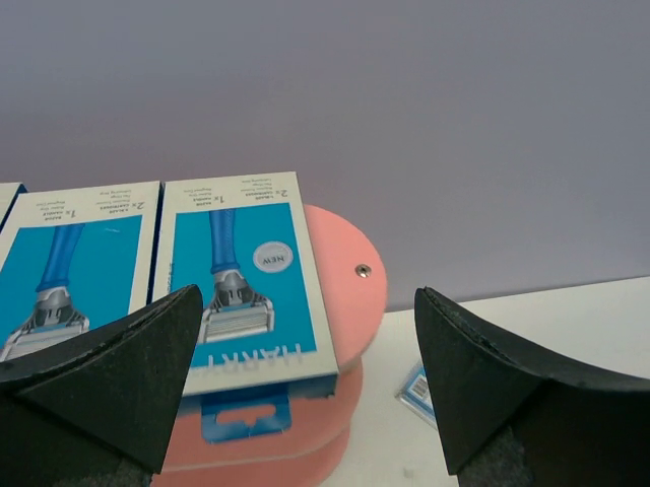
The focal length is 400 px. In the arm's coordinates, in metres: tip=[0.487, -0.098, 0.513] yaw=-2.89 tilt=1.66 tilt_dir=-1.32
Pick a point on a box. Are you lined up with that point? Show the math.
Box: pixel (234, 232)
Spot straight below the gripper: (305, 401)
Offset right in the image ≈ -0.058 m
Offset up in the image ≈ 0.121 m
Image right, in the arm's axes = (cos(yaw), sin(yaw)) = (cos(-2.89), sin(-2.89)) = (-0.969, -0.249)
Image up, in the arm's axes = (-sin(yaw), cos(yaw)) = (0.249, -0.969)
Move = offset right × image right + offset up × image up = -0.058 × (-0.969, -0.249) + 0.121 × (0.249, -0.969) = (0.086, -0.103) m
New position = tip + move = (0.487, -0.098) + (0.086, -0.103) = (0.573, -0.201) m
Length of the move = √(0.086² + (-0.103)²) = 0.134 m
Lined up (within 0.02 m)? 0.134 ≥ 0.02, so no
